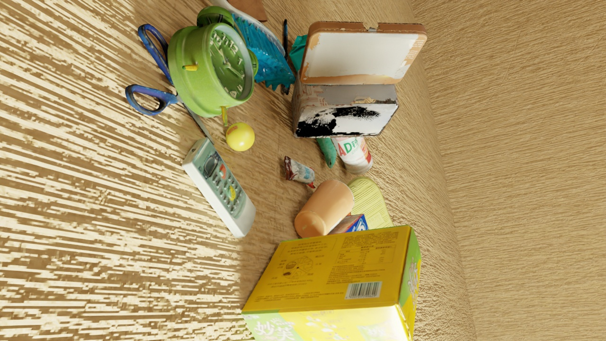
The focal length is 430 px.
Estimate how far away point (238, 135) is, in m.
0.59
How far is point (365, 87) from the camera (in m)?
0.69
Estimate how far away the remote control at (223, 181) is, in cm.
56.3
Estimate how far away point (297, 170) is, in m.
0.76
